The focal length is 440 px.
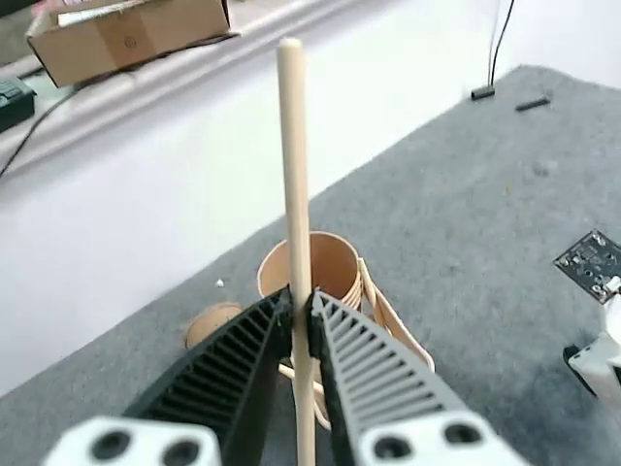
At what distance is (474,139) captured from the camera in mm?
660

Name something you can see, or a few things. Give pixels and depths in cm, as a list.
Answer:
- cardboard box (126, 39): 41.9 cm
- single held chopstick (293, 146): 11.8 cm

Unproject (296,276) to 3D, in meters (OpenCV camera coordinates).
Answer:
(-0.004, 0.013, 0.131)

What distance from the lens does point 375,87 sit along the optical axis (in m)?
0.630

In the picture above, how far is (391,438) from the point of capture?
7.4 centimetres

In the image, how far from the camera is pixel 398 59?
630 mm

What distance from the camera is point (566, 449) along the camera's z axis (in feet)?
1.122

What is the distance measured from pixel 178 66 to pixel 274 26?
4.63 inches

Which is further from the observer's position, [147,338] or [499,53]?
[499,53]

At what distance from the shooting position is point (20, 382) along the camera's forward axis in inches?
20.87

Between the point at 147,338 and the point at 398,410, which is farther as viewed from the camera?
the point at 147,338

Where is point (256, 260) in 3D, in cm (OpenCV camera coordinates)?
(-7.3, 3.9, 58.9)

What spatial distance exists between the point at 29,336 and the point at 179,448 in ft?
1.779

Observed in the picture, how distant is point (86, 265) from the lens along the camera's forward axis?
512 mm

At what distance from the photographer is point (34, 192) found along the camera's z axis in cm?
44.7

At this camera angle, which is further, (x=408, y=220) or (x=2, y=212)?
(x=408, y=220)

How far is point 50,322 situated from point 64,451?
0.528 meters

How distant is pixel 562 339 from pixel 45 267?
0.535 m
